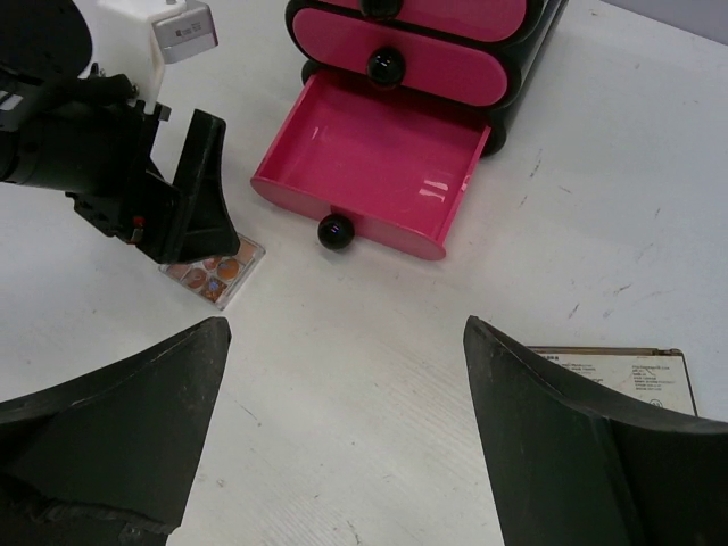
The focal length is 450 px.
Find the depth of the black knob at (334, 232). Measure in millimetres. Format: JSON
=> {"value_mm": 356}
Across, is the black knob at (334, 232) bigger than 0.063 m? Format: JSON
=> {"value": false}
